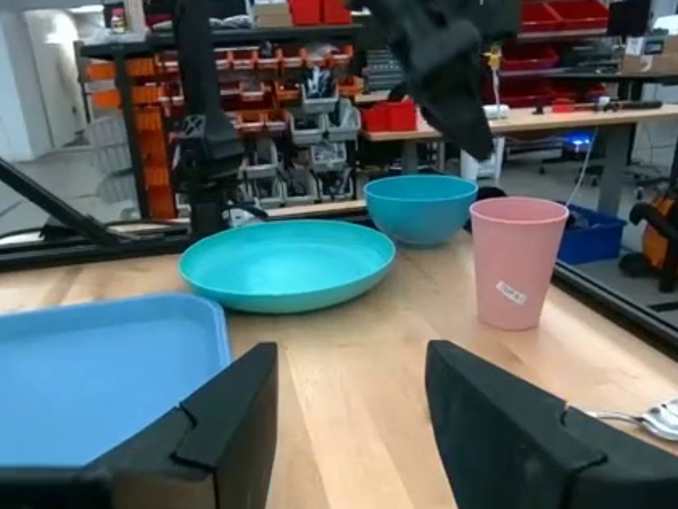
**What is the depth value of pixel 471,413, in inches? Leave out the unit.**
3.3

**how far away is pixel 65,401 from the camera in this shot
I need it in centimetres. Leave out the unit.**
38.9

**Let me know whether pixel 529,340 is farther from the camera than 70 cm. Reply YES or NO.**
NO

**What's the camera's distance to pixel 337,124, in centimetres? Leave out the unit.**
237.1

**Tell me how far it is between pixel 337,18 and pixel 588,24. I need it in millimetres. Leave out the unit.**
2402

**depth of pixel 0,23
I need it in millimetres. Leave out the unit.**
4445

